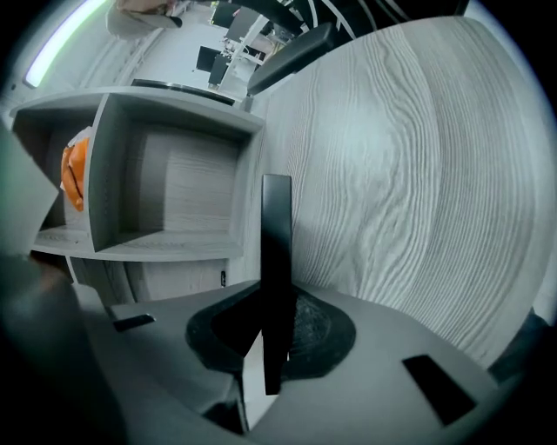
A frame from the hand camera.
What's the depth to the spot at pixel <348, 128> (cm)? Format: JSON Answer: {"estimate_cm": 9.0}
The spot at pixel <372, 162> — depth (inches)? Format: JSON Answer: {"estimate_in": 3.0}
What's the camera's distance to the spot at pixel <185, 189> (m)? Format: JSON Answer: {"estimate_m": 0.283}
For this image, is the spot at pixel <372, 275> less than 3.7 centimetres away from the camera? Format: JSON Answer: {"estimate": false}
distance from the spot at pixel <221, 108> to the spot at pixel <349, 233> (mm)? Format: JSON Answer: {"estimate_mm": 260}
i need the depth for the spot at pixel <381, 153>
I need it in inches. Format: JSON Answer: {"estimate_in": 2.8}
